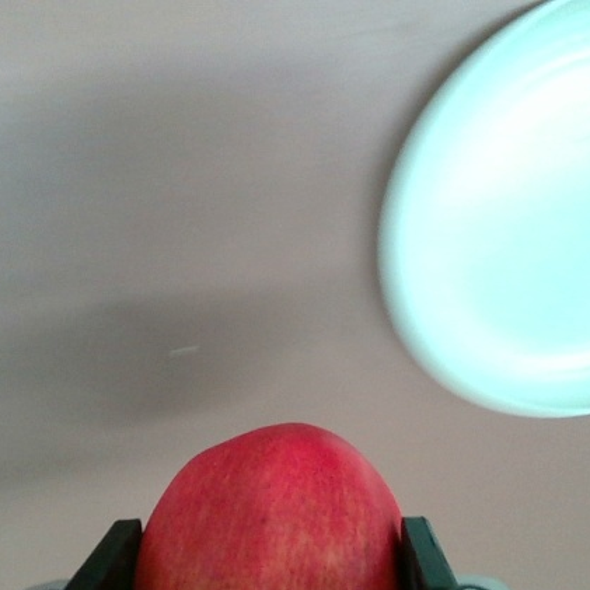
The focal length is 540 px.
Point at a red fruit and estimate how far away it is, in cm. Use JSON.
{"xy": [268, 566], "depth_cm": 11.8}
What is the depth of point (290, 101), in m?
0.268
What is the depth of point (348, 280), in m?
0.312
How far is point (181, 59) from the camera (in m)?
0.259
